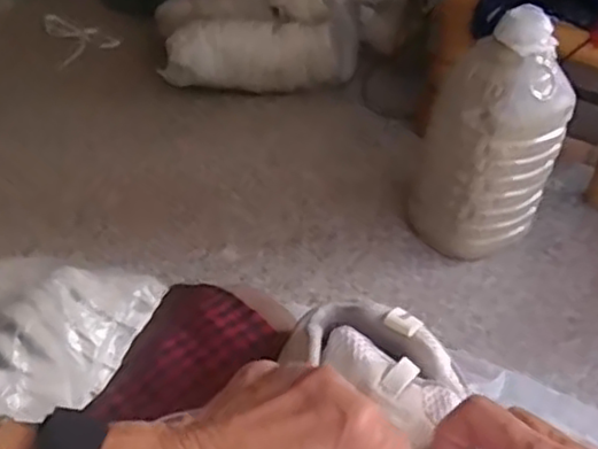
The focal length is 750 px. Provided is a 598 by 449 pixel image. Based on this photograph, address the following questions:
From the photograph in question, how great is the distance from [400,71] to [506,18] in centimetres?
54.8

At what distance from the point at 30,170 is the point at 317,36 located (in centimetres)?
67.8

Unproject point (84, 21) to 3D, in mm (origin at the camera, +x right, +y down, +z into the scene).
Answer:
(-564, -534, 1919)

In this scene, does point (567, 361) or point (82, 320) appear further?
point (567, 361)

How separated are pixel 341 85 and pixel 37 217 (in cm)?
79.9

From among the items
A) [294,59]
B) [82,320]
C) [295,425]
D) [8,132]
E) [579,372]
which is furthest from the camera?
[294,59]

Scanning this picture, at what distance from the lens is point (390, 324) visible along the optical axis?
413 mm

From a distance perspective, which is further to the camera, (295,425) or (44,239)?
(44,239)

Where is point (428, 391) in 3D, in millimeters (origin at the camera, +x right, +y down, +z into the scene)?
(66, 85, 394)

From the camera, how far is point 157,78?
5.318ft

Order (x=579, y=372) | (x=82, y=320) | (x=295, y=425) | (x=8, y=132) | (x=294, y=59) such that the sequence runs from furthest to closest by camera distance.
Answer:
(x=294, y=59), (x=8, y=132), (x=579, y=372), (x=82, y=320), (x=295, y=425)

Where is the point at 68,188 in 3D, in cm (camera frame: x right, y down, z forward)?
(-41.2, -6.3, 131.9)

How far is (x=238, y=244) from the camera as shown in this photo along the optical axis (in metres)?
1.225

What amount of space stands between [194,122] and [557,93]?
72.5 cm

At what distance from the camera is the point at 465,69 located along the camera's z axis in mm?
1132

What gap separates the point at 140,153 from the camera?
1.428 meters

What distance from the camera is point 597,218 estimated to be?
1.436 meters

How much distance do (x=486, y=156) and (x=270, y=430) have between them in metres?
0.910

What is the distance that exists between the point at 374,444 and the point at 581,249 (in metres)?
1.135

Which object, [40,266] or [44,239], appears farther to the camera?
[44,239]

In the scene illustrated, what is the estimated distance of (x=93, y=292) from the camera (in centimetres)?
88.3

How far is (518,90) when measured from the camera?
3.583 ft

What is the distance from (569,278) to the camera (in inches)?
49.56
